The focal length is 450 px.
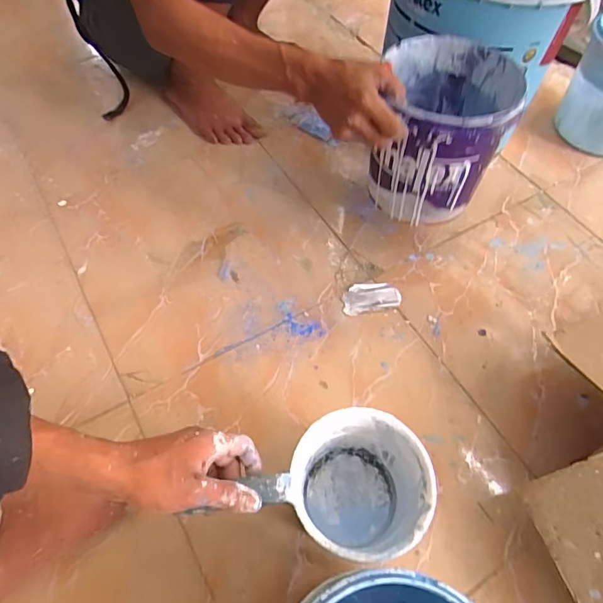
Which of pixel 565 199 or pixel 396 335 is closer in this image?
pixel 396 335

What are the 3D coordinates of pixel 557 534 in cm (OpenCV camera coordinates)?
(26.1, 23.8, 45.6)

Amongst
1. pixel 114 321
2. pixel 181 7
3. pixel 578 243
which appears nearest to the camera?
pixel 181 7

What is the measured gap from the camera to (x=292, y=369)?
63.0 cm

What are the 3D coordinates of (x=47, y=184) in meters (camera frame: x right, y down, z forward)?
(-0.458, -0.212, 0.805)

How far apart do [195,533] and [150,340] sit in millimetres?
263

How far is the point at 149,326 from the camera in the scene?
65.6 centimetres

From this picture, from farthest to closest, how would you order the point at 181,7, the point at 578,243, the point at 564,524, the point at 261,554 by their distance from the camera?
the point at 578,243
the point at 181,7
the point at 261,554
the point at 564,524

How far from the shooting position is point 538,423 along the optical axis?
0.604 meters

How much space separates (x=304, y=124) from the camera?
0.897 m

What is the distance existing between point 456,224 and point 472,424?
0.352 m

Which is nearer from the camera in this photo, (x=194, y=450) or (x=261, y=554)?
(x=194, y=450)

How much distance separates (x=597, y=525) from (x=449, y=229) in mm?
479

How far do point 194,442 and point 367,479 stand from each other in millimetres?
251

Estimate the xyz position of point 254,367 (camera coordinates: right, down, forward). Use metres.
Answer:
(-0.066, 0.094, 0.630)

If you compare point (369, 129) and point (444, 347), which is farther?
point (444, 347)

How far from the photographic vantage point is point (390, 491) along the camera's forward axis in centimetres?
55.1

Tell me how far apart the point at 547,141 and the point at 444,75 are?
408 mm

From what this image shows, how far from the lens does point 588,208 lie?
2.676 feet

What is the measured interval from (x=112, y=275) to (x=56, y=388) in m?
0.192

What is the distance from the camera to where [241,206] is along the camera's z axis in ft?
2.613

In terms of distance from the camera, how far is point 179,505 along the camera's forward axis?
377 millimetres

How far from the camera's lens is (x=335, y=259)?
73.2cm
